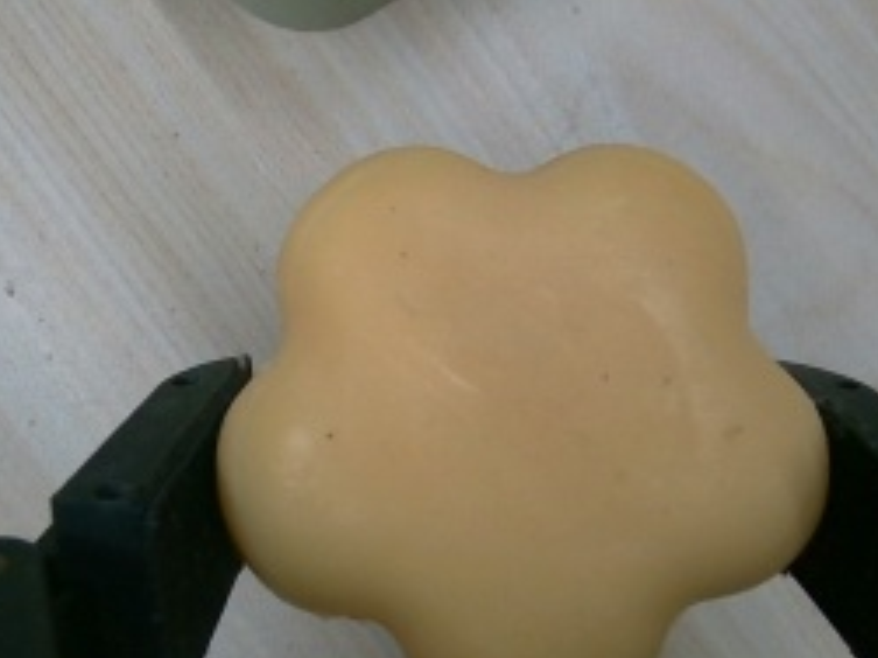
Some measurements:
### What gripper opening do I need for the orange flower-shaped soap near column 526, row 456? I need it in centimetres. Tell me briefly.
6 cm, roughly.

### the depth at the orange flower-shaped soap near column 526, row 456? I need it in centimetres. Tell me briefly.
7 cm.

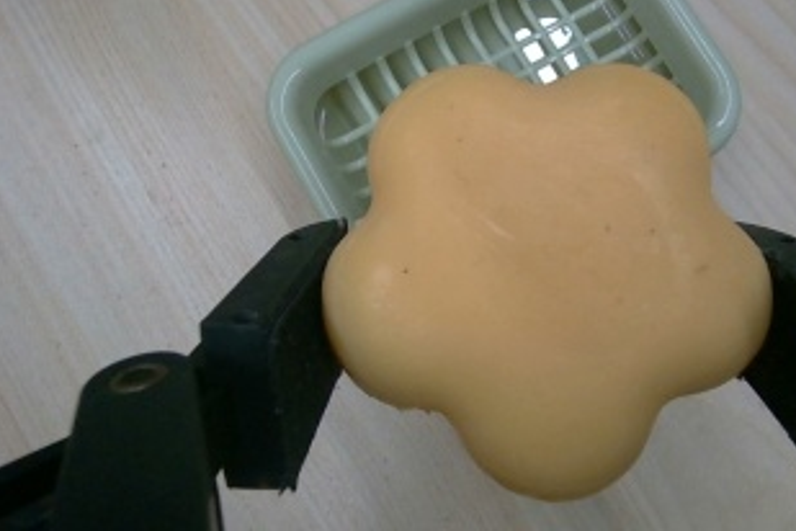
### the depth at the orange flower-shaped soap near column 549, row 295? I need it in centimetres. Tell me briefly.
7 cm.

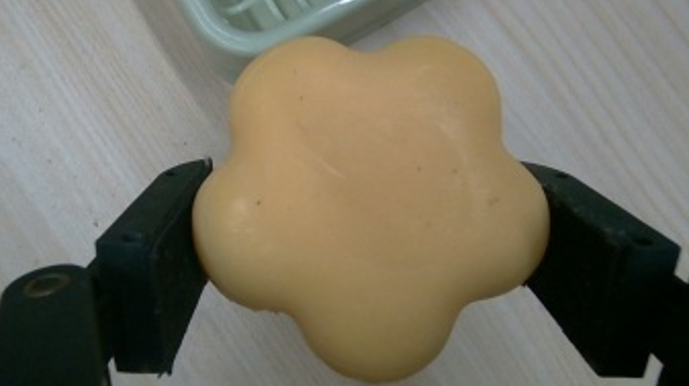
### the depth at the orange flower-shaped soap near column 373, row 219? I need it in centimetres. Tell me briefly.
7 cm.

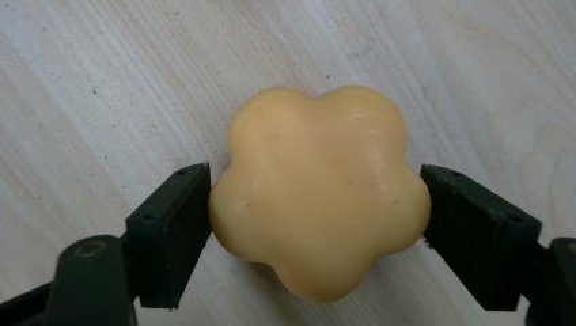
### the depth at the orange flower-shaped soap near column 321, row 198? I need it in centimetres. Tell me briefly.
7 cm.

